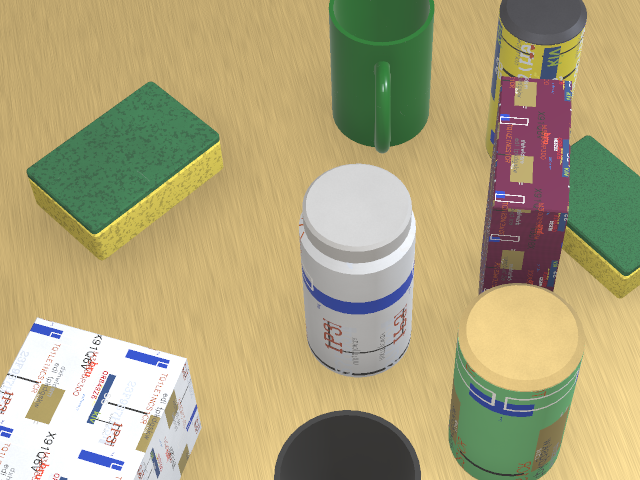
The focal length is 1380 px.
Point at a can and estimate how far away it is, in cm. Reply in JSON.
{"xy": [513, 381], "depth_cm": 70.3}
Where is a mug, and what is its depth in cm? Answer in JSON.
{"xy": [381, 69], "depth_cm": 87.3}
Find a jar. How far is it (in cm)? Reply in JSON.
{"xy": [357, 269], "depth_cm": 74.7}
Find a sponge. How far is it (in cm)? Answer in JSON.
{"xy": [604, 217], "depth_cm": 87.0}
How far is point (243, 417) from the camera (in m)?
0.832
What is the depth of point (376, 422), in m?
0.722
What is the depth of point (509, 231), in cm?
72.2
